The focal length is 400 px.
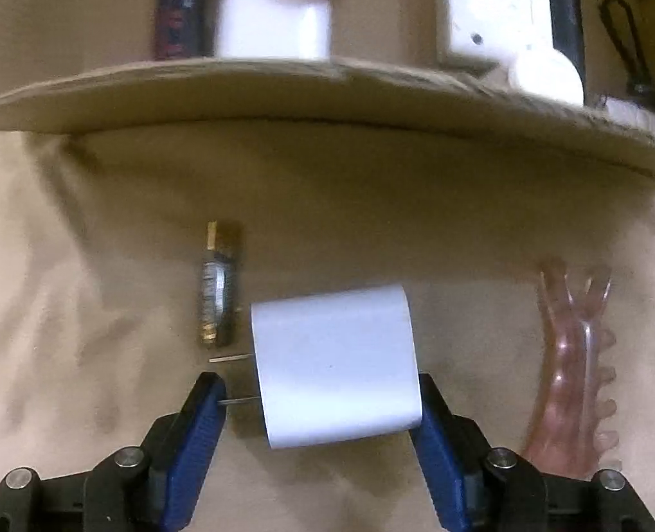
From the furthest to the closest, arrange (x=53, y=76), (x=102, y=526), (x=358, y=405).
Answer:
(x=53, y=76), (x=358, y=405), (x=102, y=526)

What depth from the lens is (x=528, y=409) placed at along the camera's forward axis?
0.130 m

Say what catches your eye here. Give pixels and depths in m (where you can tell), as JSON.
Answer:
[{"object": "dark stick", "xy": [179, 4], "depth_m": 0.121}, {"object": "white cap", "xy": [545, 76], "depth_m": 0.099}, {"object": "battery", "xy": [218, 283], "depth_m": 0.131}, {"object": "white case", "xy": [273, 23], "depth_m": 0.122}, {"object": "black strap", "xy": [622, 33]}, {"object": "white plug charger", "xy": [334, 368], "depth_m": 0.097}]

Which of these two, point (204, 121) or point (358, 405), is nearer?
point (358, 405)

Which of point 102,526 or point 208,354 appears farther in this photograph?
point 208,354

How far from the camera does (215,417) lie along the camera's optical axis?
0.105 m

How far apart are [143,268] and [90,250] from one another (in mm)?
25

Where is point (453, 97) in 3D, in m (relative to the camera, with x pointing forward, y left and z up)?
(0.063, -0.022, 0.030)

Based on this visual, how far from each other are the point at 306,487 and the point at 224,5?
0.179 metres

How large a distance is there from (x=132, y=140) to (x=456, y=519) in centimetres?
16.1

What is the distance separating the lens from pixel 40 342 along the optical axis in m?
0.129

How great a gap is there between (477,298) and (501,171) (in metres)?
0.050

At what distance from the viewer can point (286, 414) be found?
0.307 feet

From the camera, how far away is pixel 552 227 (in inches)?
5.43

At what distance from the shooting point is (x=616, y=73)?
0.133 metres

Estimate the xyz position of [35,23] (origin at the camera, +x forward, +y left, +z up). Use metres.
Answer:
(0.100, 0.112, 0.096)

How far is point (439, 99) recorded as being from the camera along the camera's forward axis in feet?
0.223

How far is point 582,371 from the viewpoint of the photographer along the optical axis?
130 mm
